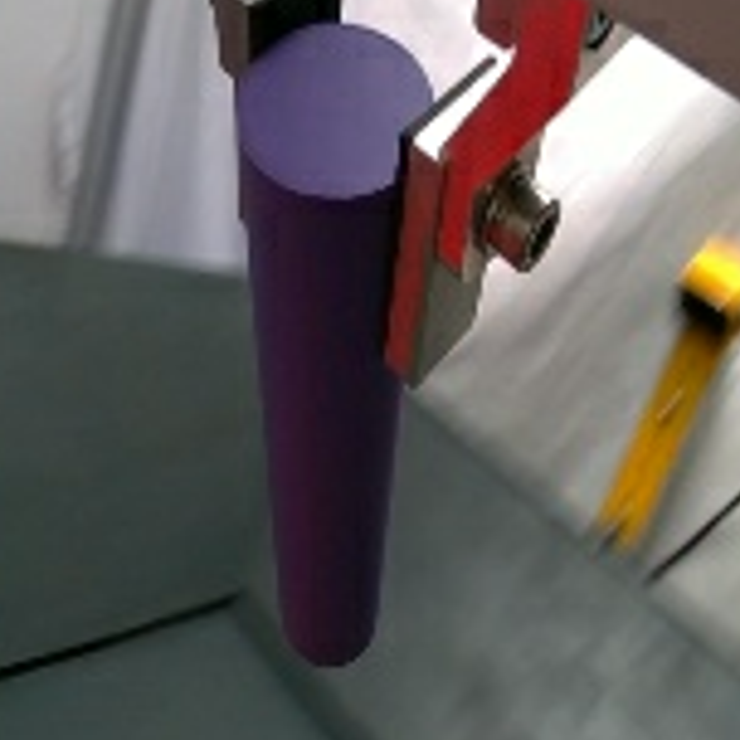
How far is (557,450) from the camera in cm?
69.8

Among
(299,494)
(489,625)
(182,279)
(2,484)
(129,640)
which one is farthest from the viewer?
(182,279)

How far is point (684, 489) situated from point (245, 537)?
36.1 cm

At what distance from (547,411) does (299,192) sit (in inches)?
23.79

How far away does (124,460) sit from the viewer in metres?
0.533

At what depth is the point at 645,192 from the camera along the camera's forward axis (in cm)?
63.7

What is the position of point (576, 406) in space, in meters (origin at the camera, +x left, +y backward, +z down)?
(-0.180, -0.687, 0.025)

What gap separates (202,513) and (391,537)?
0.149m

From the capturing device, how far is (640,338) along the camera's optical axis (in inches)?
25.69

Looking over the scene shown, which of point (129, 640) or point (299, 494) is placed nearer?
point (299, 494)

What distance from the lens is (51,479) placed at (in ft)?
1.590

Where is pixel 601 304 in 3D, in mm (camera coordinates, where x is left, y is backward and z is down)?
(-193, -660, -40)

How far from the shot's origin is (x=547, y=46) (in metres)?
0.100

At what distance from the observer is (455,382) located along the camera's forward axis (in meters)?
0.726

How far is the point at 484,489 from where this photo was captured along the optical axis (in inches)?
23.98

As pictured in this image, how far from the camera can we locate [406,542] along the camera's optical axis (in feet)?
1.960

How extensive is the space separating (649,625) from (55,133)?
893mm

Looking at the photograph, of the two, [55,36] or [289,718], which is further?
[55,36]

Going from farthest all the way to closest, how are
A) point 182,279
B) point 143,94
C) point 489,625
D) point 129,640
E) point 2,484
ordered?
point 143,94 → point 182,279 → point 489,625 → point 129,640 → point 2,484

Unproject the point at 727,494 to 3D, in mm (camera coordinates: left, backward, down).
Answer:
(-283, -627, 75)

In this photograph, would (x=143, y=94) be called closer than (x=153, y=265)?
No

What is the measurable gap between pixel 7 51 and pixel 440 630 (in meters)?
0.796

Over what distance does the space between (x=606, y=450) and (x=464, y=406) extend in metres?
0.127
